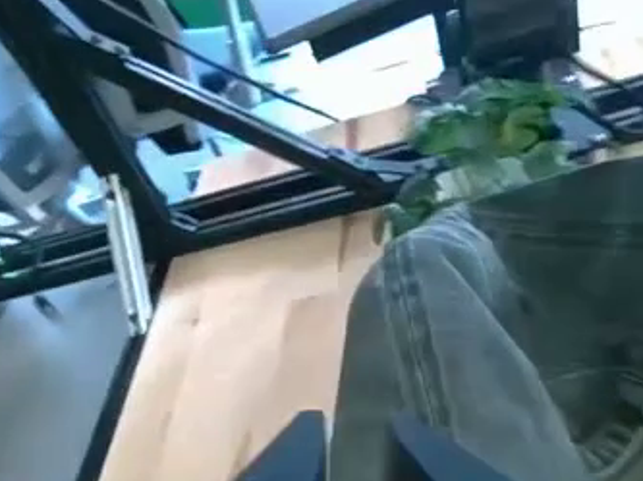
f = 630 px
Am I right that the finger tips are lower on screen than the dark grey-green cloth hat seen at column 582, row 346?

Yes

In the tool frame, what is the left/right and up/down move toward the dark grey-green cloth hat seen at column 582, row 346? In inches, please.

4.5 in to the right; 2.0 in down

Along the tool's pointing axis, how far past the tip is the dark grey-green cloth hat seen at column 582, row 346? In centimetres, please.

About 16.5 cm

